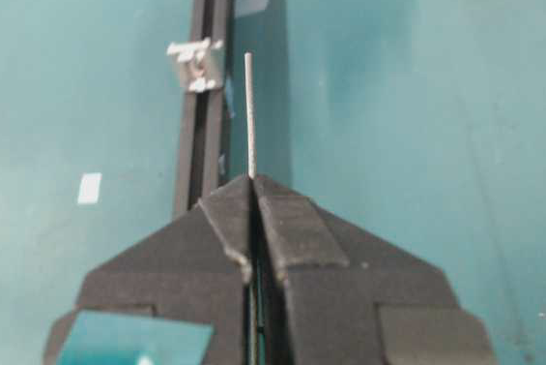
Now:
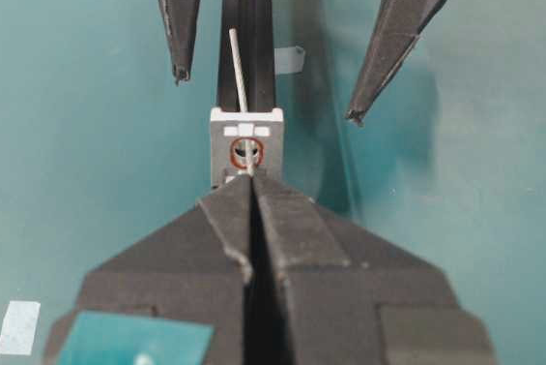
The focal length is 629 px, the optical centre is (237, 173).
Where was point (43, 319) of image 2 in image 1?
[106, 182]
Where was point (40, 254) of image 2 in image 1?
[102, 147]
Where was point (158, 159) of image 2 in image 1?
[171, 83]
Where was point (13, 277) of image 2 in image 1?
[88, 162]
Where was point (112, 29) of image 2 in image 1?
[140, 1]
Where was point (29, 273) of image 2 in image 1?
[97, 159]
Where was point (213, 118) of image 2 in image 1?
[172, 49]
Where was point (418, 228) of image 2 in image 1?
[335, 105]
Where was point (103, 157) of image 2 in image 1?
[137, 86]
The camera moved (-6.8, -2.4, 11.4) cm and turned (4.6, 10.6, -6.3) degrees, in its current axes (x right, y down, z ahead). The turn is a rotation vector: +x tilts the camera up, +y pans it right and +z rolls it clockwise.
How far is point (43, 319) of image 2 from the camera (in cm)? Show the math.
Same point in image 1: (106, 182)
Lens distortion: small
With the camera's turn undone = (106, 182) rotated by (-4.6, -10.6, 6.3) degrees = (-25, 213)
Shift in y = 213 - 319 = -106 px
Pixels from centre = 213 - 173 = 40 px
Depth = (focal length · move down - pixels from centre · move ahead) / shift = (629 · (-2.4) - 40 · 11.4) / (-106) = (-1509.6 - 456) / (-106) = -1965.6 / (-106) = 18.5 cm
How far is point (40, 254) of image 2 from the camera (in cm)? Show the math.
Same point in image 1: (102, 147)
Lens distortion: small
With the camera's turn undone = (102, 147) rotated by (-4.6, -10.6, 6.3) degrees = (-25, 175)
Shift in y = 175 - 254 = -79 px
Pixels from centre = 175 - 173 = 2 px
Depth = (focal length · move down - pixels from centre · move ahead) / shift = (629 · (-2.4) - 2 · 11.4) / (-79) = (-1509.6 - 22.8) / (-79) = -1532.4 / (-79) = 19.4 cm
